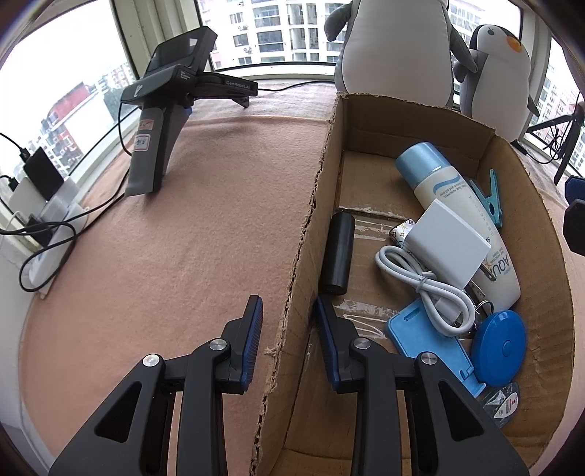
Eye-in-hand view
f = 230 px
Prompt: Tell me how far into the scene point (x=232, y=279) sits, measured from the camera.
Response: 0.147 m

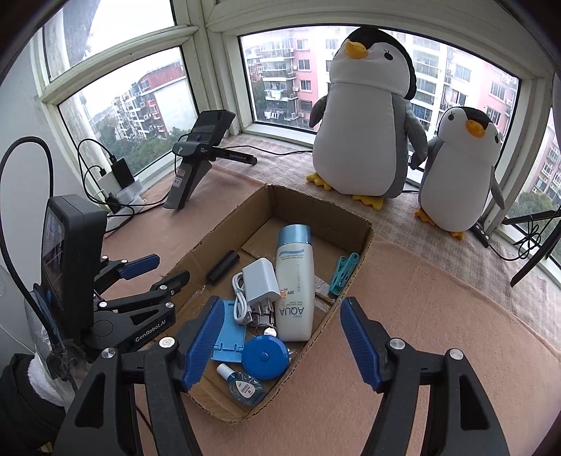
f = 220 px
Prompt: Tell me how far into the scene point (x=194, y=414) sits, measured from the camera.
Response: 0.178 m

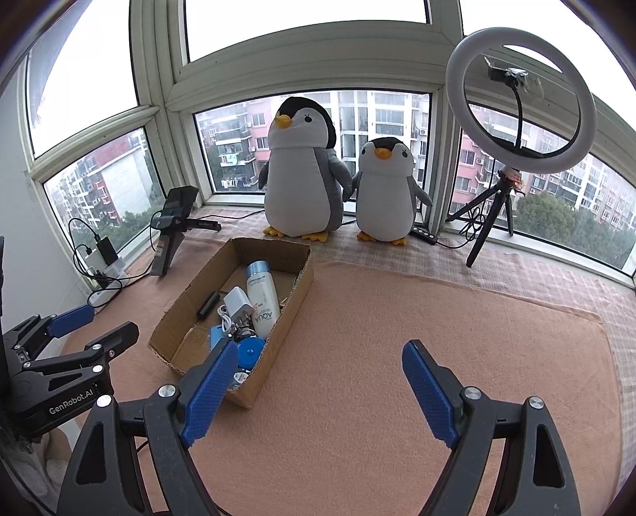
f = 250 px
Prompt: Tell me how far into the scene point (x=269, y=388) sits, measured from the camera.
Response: 0.293 m

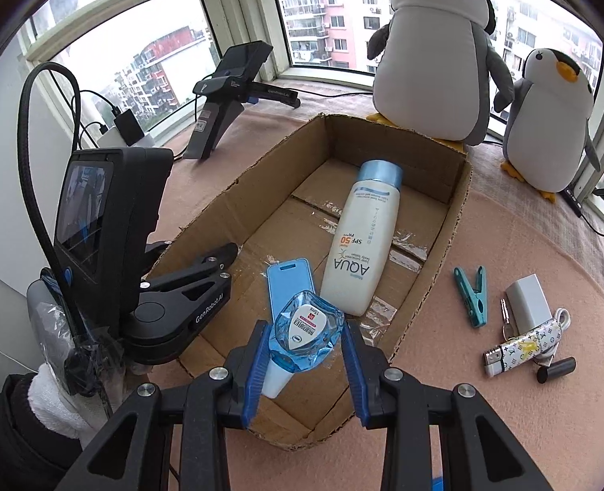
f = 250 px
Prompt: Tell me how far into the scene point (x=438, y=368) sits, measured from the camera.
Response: 0.152 m

